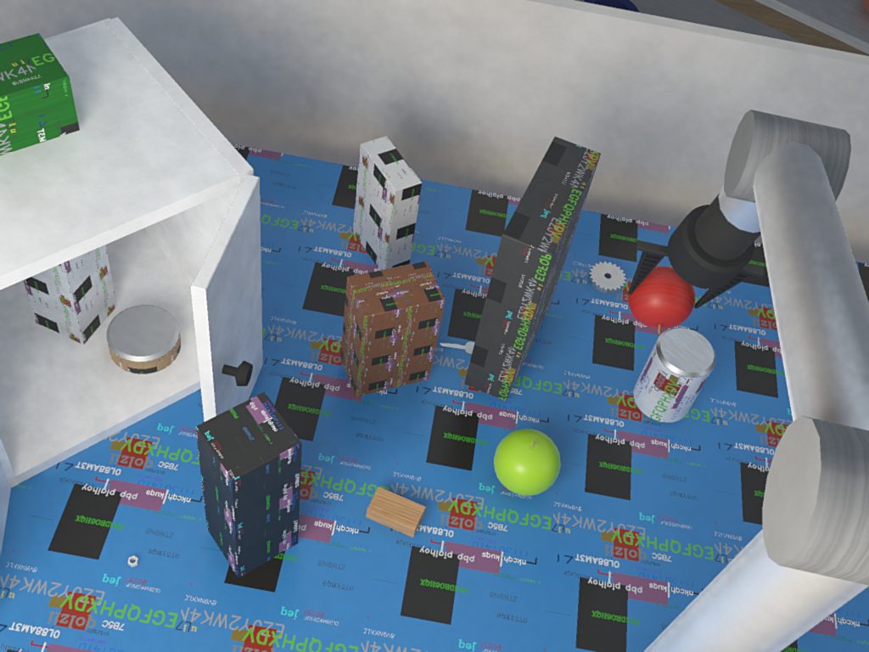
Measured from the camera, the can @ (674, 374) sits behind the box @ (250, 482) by 257 mm.
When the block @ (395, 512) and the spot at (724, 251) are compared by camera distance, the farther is the block @ (395, 512).
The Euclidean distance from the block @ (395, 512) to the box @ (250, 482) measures 241 mm.
